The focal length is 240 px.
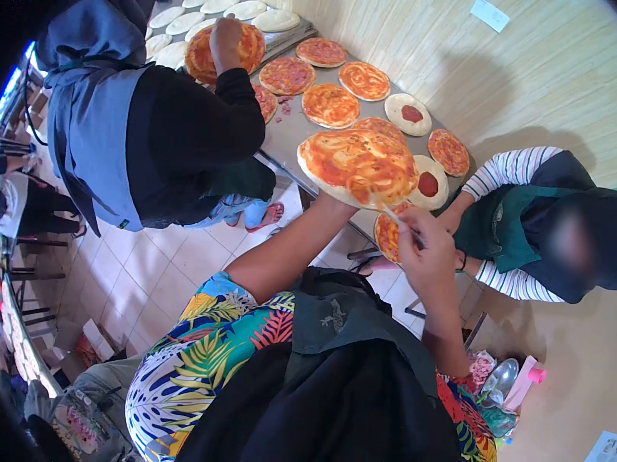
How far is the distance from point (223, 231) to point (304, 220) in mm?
1124

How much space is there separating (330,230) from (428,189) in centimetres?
55.5

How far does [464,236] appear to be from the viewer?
0.70 meters

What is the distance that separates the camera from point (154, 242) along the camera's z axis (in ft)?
4.26

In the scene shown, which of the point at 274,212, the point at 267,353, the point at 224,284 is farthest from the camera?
the point at 274,212

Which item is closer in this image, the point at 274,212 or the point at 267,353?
the point at 267,353

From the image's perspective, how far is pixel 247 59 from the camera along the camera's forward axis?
1.481 ft

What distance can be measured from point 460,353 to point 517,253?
0.37 m

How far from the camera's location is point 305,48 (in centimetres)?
75.9

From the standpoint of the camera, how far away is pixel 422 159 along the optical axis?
2.400 feet

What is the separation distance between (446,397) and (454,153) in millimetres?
860

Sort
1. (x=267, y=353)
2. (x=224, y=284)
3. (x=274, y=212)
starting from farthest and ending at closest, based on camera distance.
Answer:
1. (x=274, y=212)
2. (x=224, y=284)
3. (x=267, y=353)

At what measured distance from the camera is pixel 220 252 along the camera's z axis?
131.0cm

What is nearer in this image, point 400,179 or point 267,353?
point 267,353

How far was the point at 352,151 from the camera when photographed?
14.47 inches

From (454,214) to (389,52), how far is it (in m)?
0.66

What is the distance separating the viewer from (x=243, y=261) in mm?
350

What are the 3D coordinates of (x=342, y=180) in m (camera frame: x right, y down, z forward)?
(0.046, -0.069, 0.318)

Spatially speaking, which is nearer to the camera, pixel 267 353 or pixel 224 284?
pixel 267 353

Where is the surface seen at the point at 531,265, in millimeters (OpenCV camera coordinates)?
(577, 83, 405)

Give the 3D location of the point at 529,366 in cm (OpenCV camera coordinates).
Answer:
(102.1, 63.6, 59.9)

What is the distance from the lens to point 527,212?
37.5 cm

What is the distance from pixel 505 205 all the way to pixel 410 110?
1.688 feet
